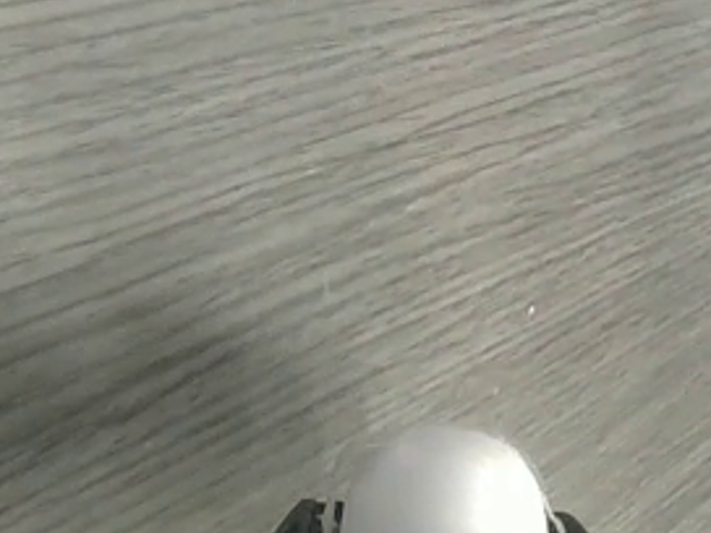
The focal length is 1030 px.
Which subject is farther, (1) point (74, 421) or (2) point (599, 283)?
(2) point (599, 283)

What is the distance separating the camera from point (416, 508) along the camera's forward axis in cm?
10.5

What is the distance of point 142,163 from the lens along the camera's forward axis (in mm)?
149

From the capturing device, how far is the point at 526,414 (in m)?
0.210

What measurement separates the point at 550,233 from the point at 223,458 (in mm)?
84

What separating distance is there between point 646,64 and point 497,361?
0.073 meters

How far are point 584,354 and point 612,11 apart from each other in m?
0.071

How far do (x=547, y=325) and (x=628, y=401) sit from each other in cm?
3.9

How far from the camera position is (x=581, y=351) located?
21.9 cm

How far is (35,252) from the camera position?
0.460 ft

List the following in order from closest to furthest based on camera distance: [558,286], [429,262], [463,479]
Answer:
[463,479] < [429,262] < [558,286]

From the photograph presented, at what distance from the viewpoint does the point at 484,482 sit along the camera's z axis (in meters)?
0.108

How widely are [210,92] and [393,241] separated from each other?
4.3 cm

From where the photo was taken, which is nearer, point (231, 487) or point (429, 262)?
point (231, 487)

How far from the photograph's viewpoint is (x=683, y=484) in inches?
10.09

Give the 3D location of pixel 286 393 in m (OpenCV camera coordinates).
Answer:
(-0.011, 0.021, 0.169)

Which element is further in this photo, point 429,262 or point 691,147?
point 691,147

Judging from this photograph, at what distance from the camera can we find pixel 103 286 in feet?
0.480

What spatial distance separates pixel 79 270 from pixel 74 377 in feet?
0.048

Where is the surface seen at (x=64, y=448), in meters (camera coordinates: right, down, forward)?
(-0.040, 0.025, 0.145)

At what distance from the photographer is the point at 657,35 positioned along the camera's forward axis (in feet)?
0.730

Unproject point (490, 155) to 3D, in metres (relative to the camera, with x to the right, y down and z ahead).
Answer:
(0.025, -0.020, 0.193)

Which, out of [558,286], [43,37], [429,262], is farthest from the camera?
[558,286]
